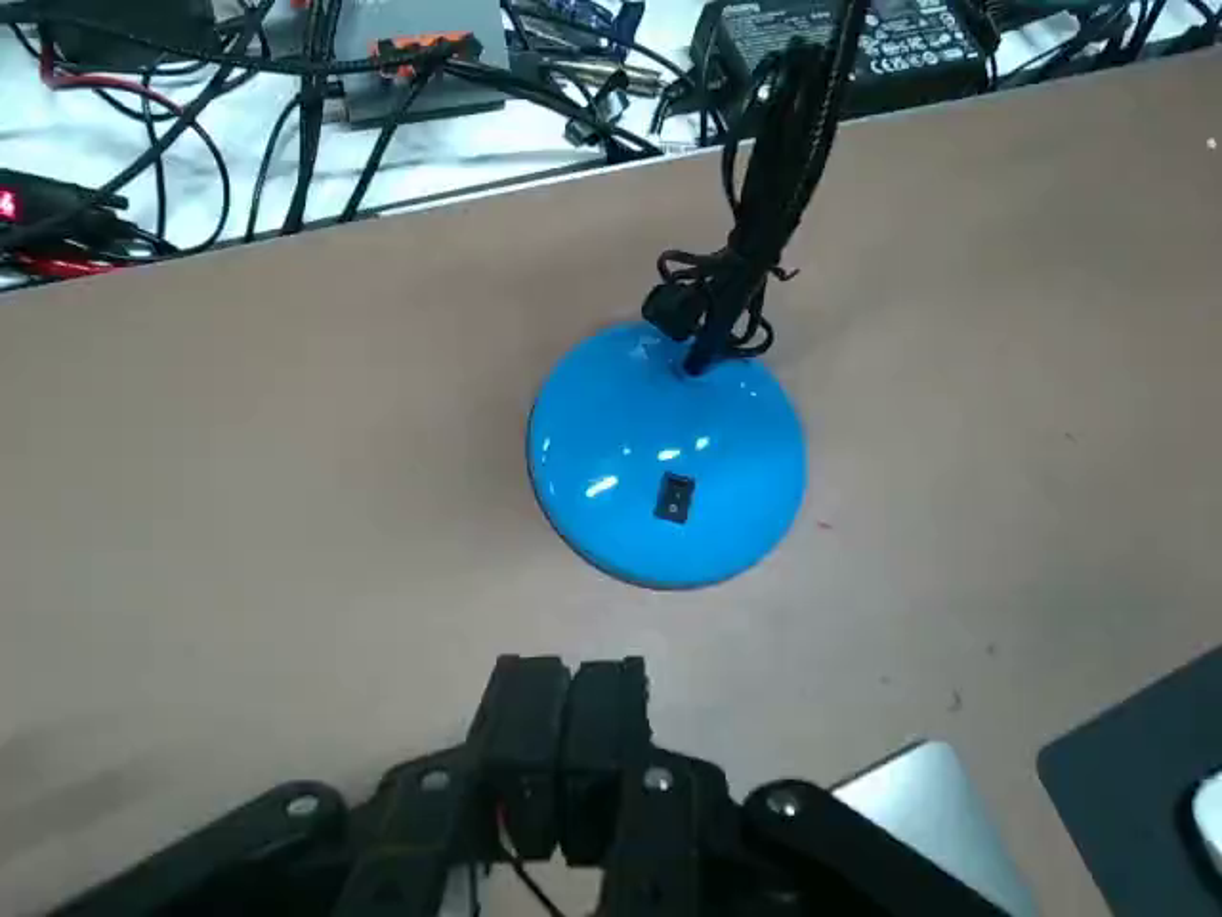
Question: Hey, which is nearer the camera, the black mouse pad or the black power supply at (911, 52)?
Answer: the black mouse pad

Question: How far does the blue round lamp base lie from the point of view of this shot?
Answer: 35.8 centimeters

